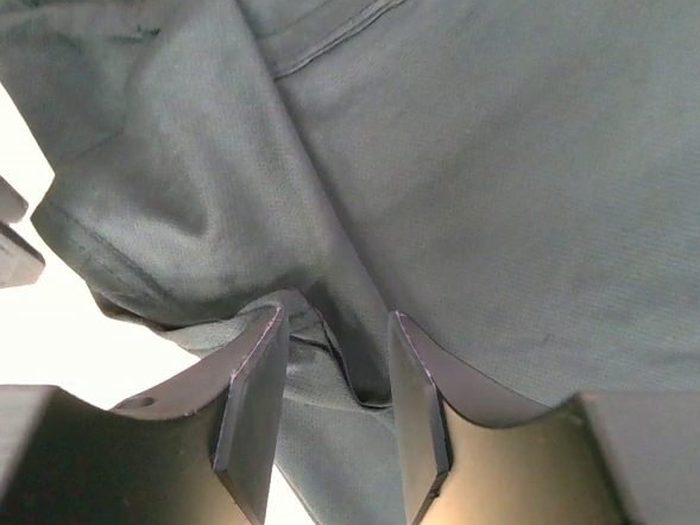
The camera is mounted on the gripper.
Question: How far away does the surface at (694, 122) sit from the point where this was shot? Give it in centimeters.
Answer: 14.1 centimeters

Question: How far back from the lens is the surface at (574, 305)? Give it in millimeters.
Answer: 161 millimeters

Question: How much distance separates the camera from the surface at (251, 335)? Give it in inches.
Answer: 4.5 inches

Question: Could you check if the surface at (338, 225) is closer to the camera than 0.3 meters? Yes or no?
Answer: Yes

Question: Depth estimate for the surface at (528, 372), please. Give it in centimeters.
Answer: 17.0 centimeters

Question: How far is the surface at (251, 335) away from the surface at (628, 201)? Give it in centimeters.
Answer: 12.5 centimeters

